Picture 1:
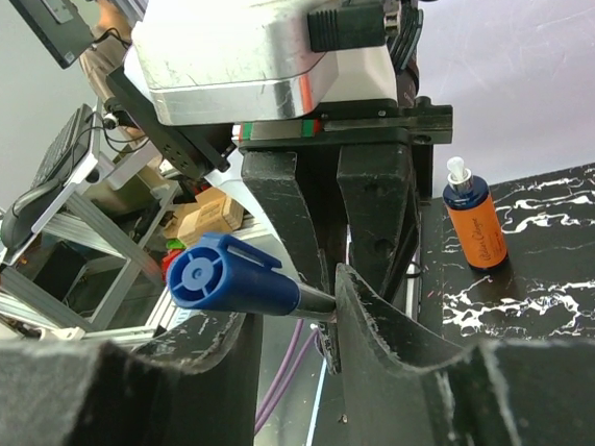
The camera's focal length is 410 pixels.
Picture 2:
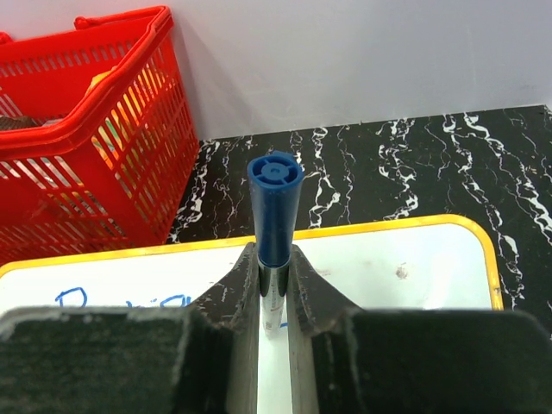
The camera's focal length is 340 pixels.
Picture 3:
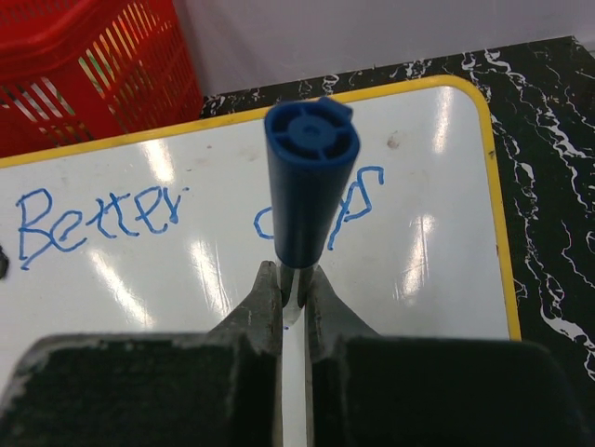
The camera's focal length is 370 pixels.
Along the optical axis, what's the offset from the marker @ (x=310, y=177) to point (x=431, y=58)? 21 inches.
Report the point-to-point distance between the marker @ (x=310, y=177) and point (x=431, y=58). 25 inches.
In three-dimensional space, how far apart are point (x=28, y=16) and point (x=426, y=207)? 27 inches.
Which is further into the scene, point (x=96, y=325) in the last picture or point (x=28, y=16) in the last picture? Point (x=28, y=16) in the last picture.
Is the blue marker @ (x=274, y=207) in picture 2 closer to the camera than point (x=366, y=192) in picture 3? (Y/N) Y.
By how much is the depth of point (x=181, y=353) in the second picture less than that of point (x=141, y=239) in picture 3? 7 inches.
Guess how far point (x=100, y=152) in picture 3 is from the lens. 9 inches.
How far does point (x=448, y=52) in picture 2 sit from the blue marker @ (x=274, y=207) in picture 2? 22 inches.
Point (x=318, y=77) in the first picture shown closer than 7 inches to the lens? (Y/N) Y.
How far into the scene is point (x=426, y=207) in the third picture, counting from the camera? 8 inches.
